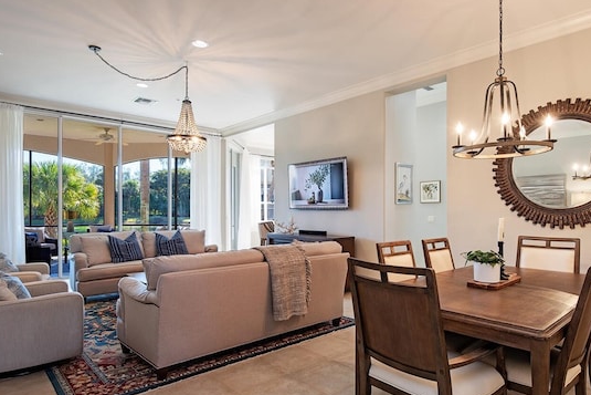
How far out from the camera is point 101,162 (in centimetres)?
714

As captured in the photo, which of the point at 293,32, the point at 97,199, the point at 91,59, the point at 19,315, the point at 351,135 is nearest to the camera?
the point at 19,315

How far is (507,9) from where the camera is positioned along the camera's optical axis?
3.26 meters

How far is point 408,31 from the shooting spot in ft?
12.1

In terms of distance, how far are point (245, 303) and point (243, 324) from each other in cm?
18

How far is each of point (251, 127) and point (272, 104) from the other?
4.32 feet

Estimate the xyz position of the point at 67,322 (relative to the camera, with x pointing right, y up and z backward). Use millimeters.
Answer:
(-1764, -972, -2854)

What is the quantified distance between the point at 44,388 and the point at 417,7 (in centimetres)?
413

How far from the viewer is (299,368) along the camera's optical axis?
2806 mm

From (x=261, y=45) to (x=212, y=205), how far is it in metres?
4.74

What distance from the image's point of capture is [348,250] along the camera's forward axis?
5306 mm

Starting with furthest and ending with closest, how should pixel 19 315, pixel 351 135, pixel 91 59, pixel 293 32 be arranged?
pixel 351 135, pixel 91 59, pixel 293 32, pixel 19 315

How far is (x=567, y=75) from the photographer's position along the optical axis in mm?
3468

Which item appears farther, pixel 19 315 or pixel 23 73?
pixel 23 73

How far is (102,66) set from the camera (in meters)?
4.76

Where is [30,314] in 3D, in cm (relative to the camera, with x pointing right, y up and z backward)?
(-195, -87, -272)

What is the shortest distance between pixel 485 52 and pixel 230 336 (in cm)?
388

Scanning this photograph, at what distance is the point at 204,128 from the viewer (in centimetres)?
826

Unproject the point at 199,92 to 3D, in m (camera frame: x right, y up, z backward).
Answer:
(-1.48, 1.61, -5.76)

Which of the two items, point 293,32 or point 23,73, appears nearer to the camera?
point 293,32

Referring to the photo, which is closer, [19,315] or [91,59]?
[19,315]

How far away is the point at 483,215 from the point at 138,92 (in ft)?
16.9

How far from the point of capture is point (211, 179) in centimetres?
818
